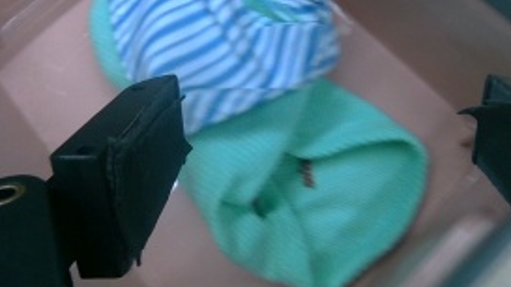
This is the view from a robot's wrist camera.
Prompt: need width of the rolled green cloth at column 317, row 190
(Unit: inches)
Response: 4.0

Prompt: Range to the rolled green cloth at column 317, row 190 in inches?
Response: 8.0

